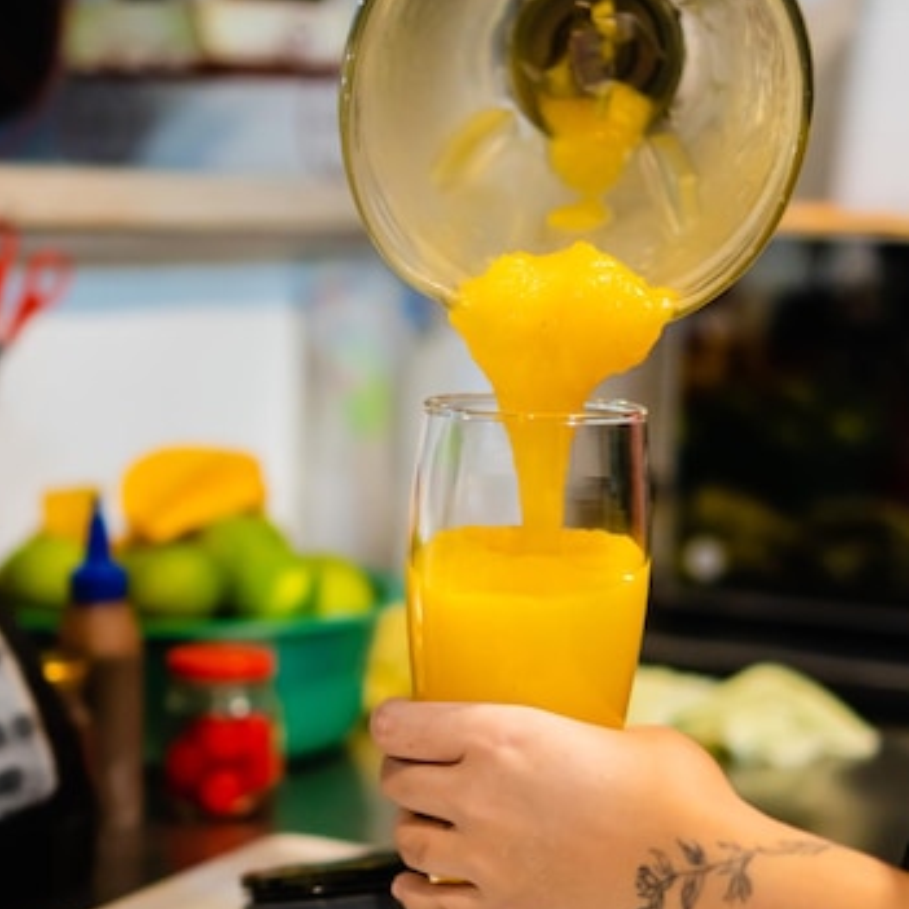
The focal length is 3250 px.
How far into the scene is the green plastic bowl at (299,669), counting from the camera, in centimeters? 195.3 cm, roughly.
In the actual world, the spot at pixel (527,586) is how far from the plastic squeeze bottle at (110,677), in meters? I'd say 0.438 m.
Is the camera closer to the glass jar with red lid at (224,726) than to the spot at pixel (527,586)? No.
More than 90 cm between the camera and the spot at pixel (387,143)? Yes.
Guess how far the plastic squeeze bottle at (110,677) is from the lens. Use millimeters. About 1799 mm from the camera.
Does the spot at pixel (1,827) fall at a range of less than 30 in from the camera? No.
